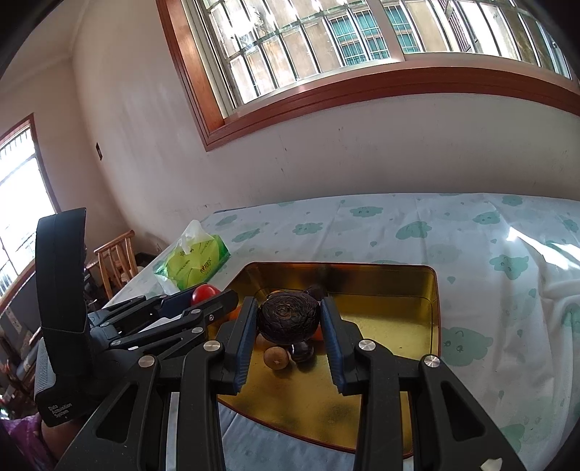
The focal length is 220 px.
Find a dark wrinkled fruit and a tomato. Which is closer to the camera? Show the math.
Dark wrinkled fruit: pixel (289, 317), depth ≈ 10.9 cm
Tomato: pixel (204, 291), depth ≈ 17.9 cm
Comparison: 10.9 < 17.9
Closer to the camera: dark wrinkled fruit
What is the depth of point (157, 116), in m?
0.859
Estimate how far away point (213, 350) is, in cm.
7.2
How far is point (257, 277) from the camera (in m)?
0.308
